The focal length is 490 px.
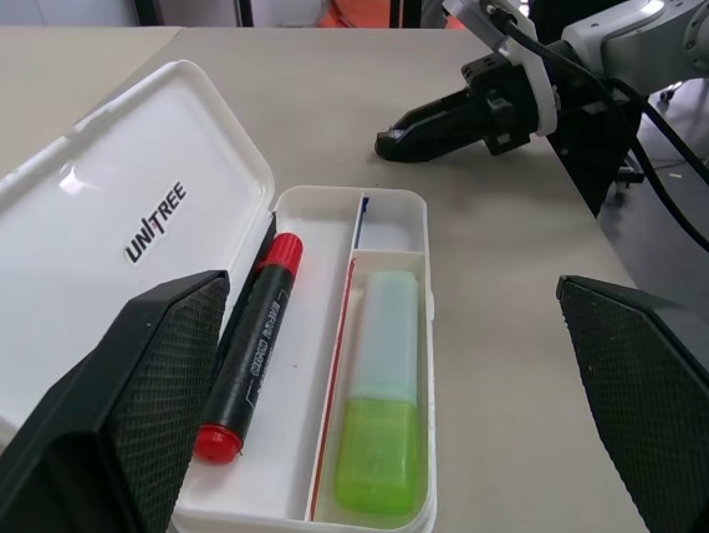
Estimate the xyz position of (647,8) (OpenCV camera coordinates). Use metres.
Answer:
(0.177, -0.156, 0.291)

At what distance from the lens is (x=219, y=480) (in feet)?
0.51

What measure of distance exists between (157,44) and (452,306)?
501 millimetres

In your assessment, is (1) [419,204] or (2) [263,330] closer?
(2) [263,330]

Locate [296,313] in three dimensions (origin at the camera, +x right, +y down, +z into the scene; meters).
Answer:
(-0.026, 0.021, 0.218)

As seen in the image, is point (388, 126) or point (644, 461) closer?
point (644, 461)

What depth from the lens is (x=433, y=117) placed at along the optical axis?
0.32 metres

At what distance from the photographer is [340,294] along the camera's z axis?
8.98 inches

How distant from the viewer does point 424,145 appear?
32.6 centimetres

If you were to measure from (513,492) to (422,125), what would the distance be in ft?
0.78

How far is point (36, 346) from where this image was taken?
5.12 inches

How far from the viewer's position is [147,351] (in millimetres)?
67

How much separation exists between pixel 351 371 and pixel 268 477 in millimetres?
45

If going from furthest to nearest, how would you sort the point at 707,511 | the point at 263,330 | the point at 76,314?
the point at 263,330
the point at 76,314
the point at 707,511

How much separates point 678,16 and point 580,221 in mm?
131

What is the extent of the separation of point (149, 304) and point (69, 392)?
0.02 meters

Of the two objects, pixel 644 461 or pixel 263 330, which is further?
pixel 263 330

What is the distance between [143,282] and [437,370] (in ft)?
0.37

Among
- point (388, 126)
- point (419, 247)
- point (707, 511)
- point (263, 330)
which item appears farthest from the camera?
point (388, 126)

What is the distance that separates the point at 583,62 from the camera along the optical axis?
0.31 m

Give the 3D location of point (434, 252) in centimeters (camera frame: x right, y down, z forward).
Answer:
(4.1, -0.7, 25.6)

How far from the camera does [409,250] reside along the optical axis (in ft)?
0.82

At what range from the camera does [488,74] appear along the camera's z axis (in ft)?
0.97
